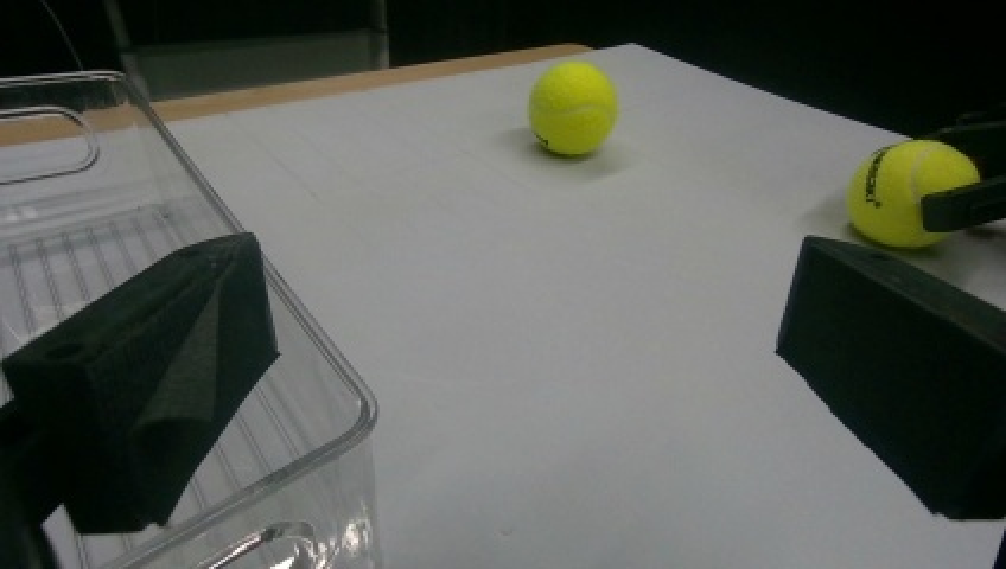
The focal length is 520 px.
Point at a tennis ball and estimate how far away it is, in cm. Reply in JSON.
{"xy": [575, 98], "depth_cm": 35.9}
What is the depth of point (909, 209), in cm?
30.1
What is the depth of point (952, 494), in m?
0.06
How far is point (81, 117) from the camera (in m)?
0.24
